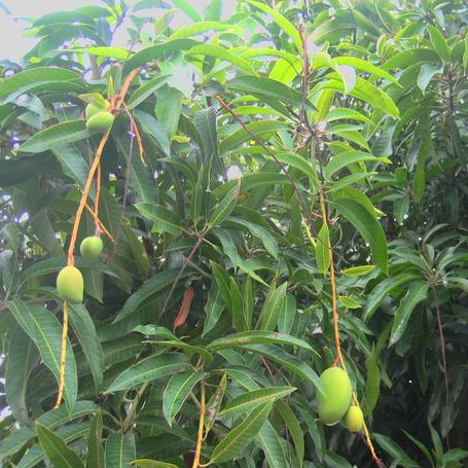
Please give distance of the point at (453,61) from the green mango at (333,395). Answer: Around 81 centimetres
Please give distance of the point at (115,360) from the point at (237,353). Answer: Around 21 centimetres
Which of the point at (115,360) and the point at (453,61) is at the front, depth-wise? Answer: The point at (115,360)
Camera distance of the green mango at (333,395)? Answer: Around 130 centimetres
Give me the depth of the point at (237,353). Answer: Around 138 centimetres
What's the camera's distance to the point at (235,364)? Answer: Around 137 centimetres
